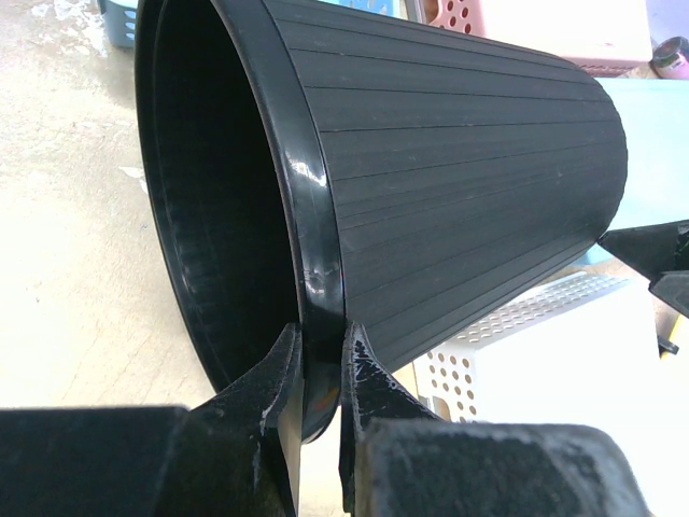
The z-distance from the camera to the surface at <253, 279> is 27.1cm.
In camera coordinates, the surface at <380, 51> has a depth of 15.1cm.
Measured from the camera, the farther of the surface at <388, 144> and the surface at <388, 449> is the surface at <388, 144>.
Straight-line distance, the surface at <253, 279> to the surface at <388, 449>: 24.7cm.
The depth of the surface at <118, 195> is 30.5cm.
